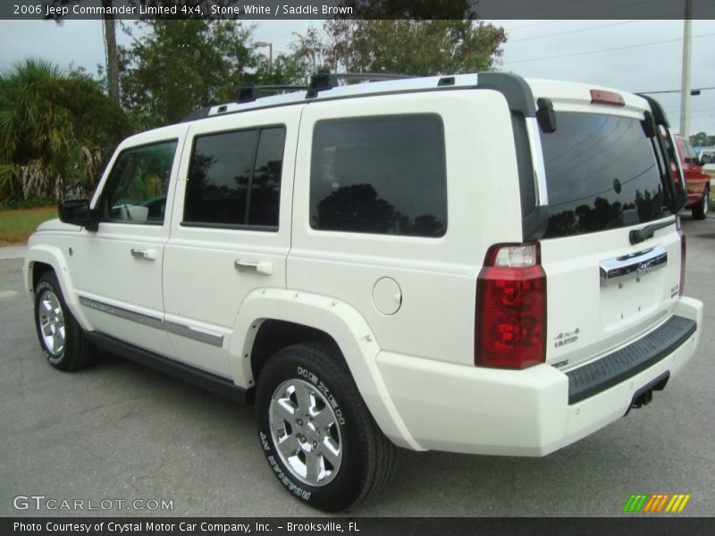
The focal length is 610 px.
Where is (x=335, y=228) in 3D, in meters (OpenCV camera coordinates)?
(-0.10, -0.19, 2.86)

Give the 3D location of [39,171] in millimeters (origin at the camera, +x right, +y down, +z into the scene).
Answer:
(-9082, -2772, 17531)

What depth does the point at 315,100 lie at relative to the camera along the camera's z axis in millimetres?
3100

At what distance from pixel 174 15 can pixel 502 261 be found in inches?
641

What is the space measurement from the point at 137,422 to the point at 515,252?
2921 millimetres

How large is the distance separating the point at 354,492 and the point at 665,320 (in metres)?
1.95

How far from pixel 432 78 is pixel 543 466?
2.17 metres

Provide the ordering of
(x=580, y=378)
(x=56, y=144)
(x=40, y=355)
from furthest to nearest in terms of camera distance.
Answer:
(x=56, y=144), (x=40, y=355), (x=580, y=378)

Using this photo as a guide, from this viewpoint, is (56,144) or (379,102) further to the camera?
(56,144)

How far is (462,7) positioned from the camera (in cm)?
1909

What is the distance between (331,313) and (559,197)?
1.10 meters

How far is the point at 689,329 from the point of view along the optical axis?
10.9ft

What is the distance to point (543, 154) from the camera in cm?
251

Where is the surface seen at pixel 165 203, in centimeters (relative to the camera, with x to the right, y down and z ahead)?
(-121, -41, 386)

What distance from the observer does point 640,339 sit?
3066mm

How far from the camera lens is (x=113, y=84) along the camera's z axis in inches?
657

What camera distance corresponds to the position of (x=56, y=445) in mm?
3762

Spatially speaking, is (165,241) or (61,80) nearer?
(165,241)

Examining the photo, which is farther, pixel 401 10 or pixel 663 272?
pixel 401 10

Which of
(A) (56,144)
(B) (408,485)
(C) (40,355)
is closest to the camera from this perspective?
(B) (408,485)

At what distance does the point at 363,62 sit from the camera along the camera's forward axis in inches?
745

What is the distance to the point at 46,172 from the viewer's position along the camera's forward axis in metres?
17.6

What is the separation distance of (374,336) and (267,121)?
4.43ft
